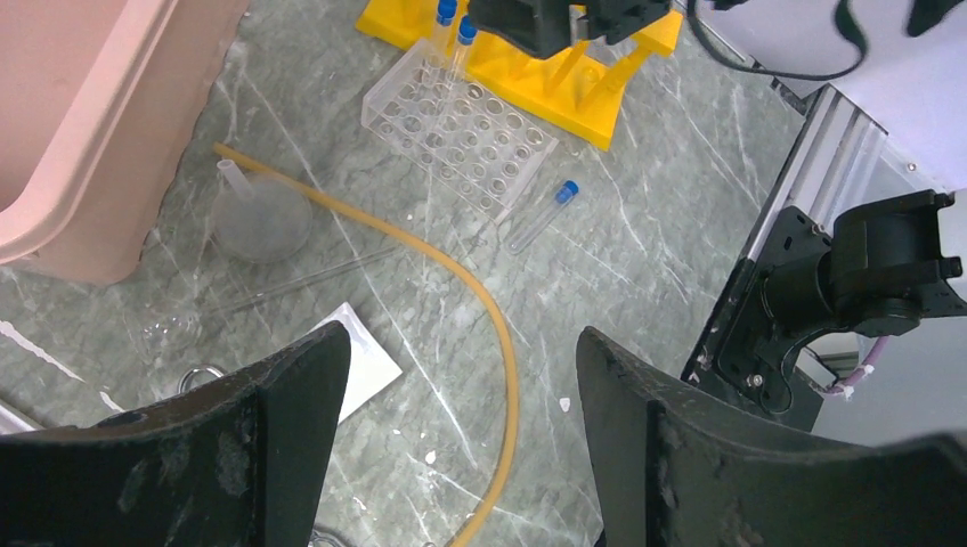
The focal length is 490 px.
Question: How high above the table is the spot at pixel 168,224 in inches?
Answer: Measured up from the table, the spot at pixel 168,224 is at 0.0 inches.

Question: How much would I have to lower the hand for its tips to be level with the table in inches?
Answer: The fingertips are 7.9 inches off the table.

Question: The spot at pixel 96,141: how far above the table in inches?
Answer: Relative to the table, the height of the spot at pixel 96,141 is 5.5 inches.

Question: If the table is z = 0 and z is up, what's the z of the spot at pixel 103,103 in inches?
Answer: Measured up from the table, the spot at pixel 103,103 is at 5.6 inches.

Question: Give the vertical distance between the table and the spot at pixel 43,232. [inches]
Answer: Measured up from the table, the spot at pixel 43,232 is at 5.5 inches.

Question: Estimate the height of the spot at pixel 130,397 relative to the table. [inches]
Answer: The spot at pixel 130,397 is 0.0 inches above the table.

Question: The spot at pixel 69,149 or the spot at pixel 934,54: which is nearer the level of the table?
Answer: The one that's lower is the spot at pixel 934,54.

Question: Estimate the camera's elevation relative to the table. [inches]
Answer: The lens's height over the table is 13.6 inches.

